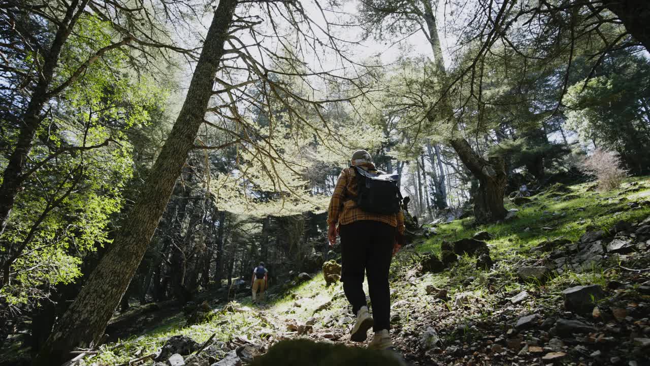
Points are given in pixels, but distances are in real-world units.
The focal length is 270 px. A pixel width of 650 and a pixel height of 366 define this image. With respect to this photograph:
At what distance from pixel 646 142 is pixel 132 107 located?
23642 mm

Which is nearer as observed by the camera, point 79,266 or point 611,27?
point 611,27

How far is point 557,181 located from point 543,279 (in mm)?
17551

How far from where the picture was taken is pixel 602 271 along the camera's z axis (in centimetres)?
256

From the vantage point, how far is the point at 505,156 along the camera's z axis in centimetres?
1692

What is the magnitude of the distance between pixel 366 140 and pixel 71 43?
664 cm

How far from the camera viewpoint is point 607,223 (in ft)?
13.8

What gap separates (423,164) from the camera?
88.1ft

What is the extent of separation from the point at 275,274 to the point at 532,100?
54.1ft

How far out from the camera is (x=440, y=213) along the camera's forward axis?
63.1 ft

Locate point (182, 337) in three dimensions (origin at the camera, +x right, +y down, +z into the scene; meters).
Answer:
(-1.62, 1.75, 3.06)

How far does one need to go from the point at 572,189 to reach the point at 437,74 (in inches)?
415

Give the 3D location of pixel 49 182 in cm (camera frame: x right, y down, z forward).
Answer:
(-608, -2, 593)

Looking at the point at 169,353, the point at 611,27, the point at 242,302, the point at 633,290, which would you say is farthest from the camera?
the point at 242,302

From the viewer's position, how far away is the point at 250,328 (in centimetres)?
402

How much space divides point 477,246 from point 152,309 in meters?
16.3

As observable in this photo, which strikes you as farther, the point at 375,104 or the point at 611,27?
the point at 375,104

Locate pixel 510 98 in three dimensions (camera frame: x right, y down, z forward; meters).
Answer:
(2.59, -1.17, 3.76)

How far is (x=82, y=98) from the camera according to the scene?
5.35 m

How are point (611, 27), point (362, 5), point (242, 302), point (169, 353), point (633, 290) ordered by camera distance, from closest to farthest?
point (633, 290), point (169, 353), point (611, 27), point (362, 5), point (242, 302)

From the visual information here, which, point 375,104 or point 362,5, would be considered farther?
point 375,104

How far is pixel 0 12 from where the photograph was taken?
126 inches

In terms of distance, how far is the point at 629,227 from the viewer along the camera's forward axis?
315 cm
